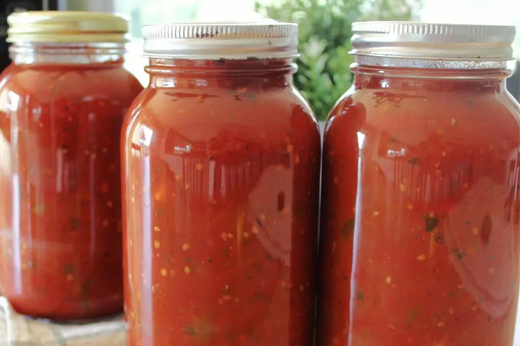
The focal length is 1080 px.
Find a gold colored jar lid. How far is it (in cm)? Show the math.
Position in the image: (66, 27)
Edge pixels: (8, 27), (127, 28)
Size in pixels = sqrt((127 - 8)**2 + (28 - 27)**2) = 119 px
True size ~ 6.8 cm
Distance = focal length * true size / size in pixels = 1080 * 6.8 / 119 = 61.7 cm
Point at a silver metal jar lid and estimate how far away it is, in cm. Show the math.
Position in the image: (434, 43)
Edge pixels: (352, 37), (511, 47)
Size in pixels = sqrt((511 - 352)**2 + (47 - 37)**2) = 159 px
True size ~ 7.4 cm
Distance = focal length * true size / size in pixels = 1080 * 7.4 / 159 = 50.3 cm
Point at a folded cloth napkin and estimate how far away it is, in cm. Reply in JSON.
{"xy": [25, 331], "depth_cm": 62.1}
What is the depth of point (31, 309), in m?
0.654
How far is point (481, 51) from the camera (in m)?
0.502
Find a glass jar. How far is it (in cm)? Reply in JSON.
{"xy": [219, 220], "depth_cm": 52.0}
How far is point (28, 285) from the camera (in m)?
0.650
